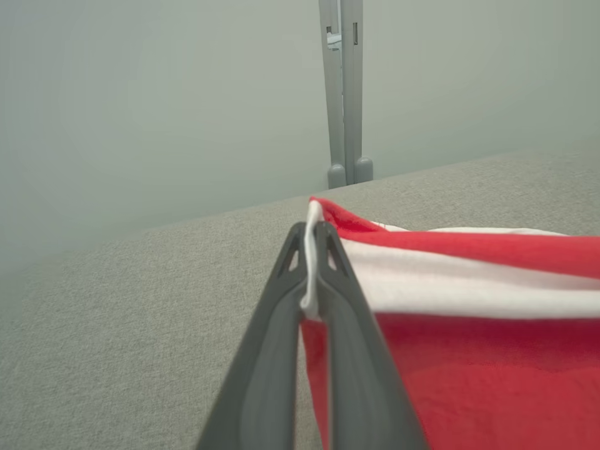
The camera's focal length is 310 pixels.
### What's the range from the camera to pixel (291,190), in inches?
26.5in

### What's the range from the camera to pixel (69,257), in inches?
13.2in

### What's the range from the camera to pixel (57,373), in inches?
8.4in

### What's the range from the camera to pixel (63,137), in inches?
20.4in

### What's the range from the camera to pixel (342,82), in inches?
22.0in

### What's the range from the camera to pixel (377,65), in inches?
21.8in

